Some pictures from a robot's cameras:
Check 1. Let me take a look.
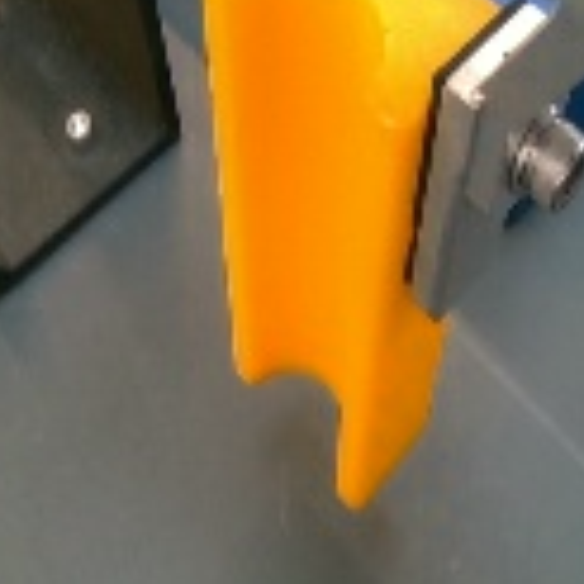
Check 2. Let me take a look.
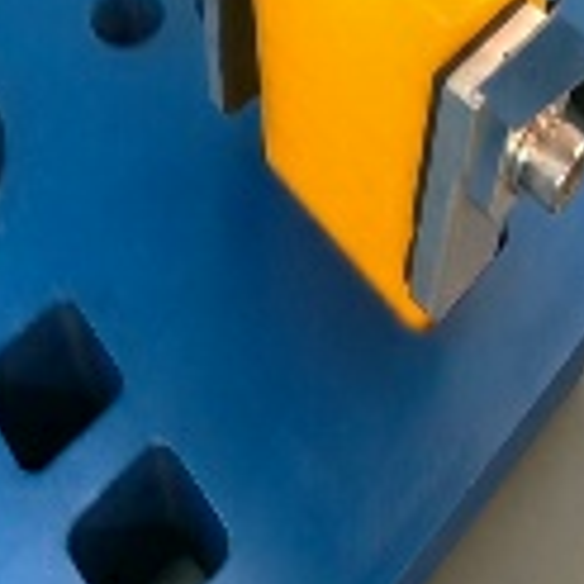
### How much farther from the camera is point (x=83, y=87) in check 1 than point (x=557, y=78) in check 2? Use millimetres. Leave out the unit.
205

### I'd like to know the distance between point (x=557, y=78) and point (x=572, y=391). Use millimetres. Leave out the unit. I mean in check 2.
122

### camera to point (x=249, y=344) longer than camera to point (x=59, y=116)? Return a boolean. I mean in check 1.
False

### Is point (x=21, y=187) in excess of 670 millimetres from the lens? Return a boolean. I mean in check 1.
False

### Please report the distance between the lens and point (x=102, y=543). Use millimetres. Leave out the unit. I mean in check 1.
225

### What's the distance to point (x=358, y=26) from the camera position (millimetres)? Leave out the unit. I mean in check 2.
119

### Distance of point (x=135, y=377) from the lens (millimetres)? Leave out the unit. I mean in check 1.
250

